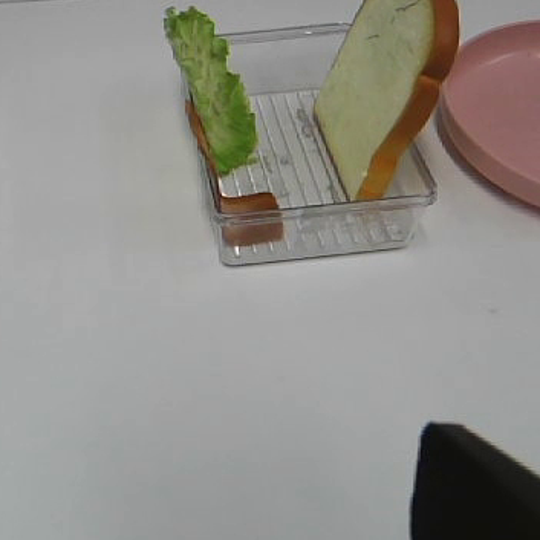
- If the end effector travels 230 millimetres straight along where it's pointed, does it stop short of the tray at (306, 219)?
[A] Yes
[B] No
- [A]
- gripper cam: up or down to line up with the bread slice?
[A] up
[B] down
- [A]
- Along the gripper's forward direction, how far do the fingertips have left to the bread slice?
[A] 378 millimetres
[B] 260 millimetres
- [A]
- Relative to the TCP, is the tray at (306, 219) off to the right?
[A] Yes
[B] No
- [A]
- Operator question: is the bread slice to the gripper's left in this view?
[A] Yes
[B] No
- [B]
